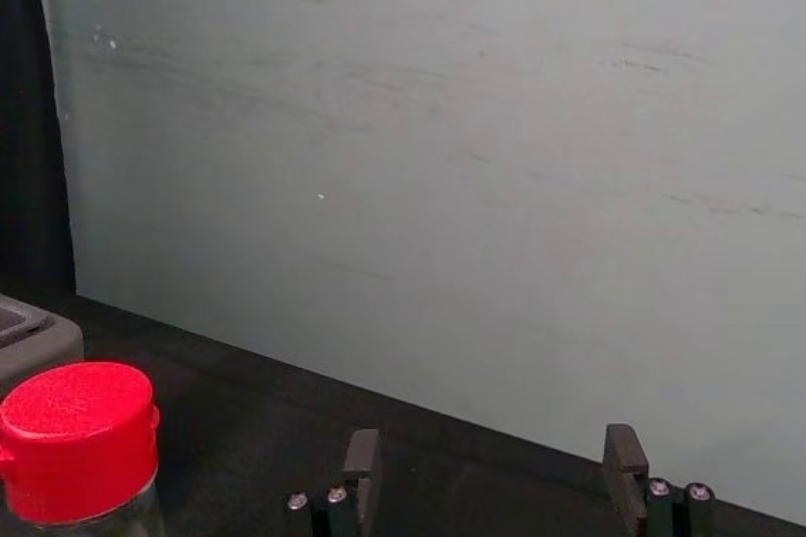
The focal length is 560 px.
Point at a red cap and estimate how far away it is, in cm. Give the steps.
Position in the image: (80, 422)
Edge pixels: (78, 364), (78, 519)
Span in the image = 519 - 364 = 155 px
Real span: about 3.4 cm
Distance = focal length * real span / span in the image = 560 * 3.4 / 155 = 12.3 cm
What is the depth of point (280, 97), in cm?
70.0
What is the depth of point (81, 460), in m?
0.114
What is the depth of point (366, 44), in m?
0.652
